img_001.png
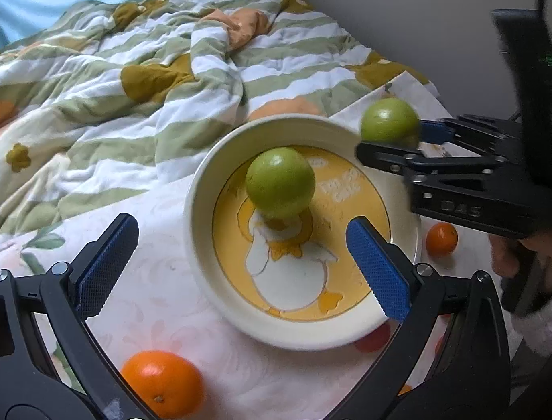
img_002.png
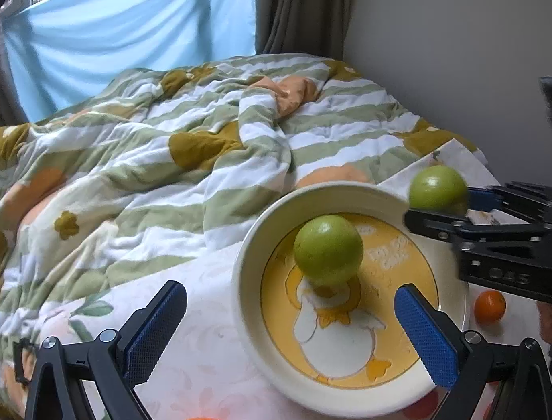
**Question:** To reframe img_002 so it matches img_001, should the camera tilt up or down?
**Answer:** down

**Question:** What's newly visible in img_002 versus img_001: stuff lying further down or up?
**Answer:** up

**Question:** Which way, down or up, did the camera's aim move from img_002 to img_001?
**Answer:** down

